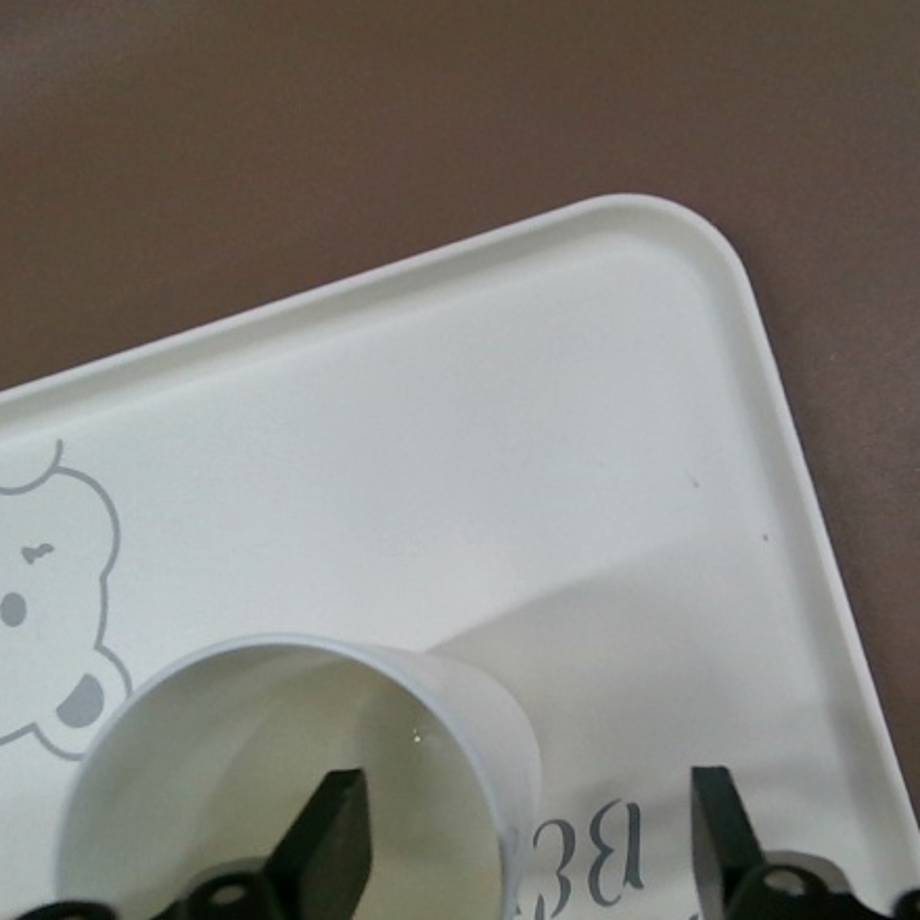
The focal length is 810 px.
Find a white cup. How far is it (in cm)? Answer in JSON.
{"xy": [201, 772], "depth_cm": 16.5}
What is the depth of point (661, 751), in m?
0.201
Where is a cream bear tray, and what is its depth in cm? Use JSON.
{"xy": [502, 450], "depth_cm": 21.4}
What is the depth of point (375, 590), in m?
0.215
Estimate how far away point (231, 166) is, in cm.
23.7
